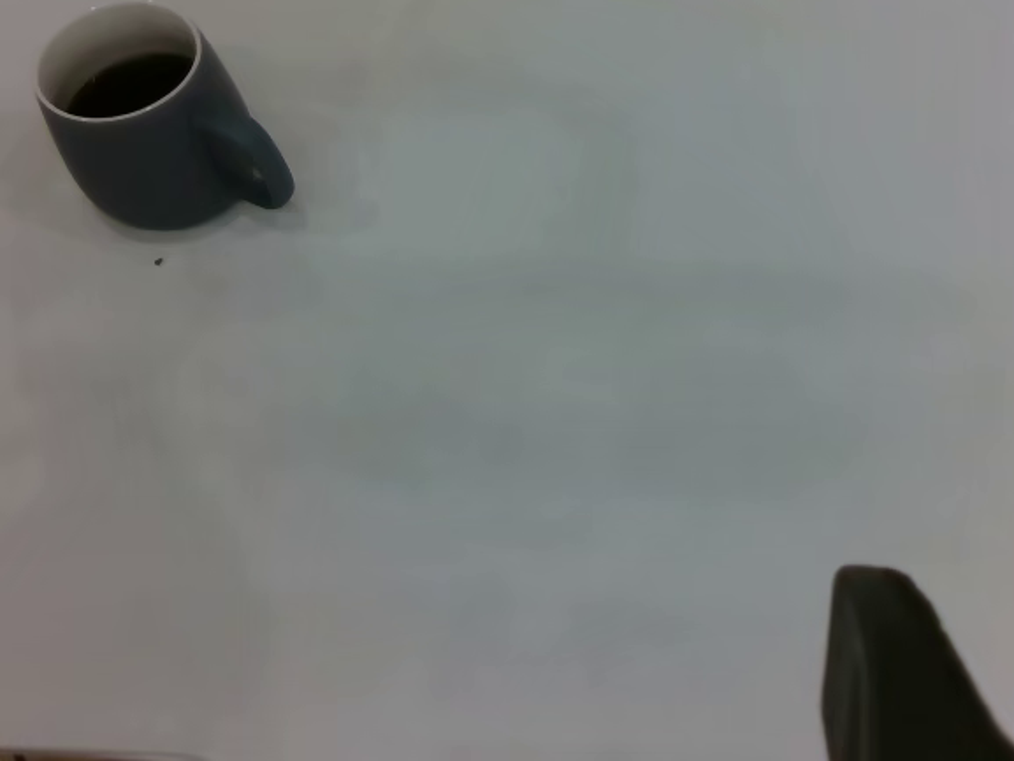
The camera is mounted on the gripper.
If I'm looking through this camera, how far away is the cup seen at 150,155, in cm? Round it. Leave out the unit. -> 53
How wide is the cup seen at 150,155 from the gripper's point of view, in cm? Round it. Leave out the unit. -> 10
